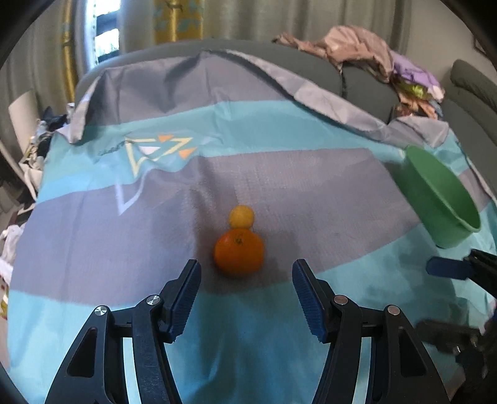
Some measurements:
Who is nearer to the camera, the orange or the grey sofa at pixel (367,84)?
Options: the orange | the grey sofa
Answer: the orange
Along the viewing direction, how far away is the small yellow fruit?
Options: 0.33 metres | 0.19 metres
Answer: 0.19 metres
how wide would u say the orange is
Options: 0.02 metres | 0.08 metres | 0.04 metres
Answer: 0.04 metres
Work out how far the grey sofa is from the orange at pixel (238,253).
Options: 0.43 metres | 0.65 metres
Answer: 0.65 metres
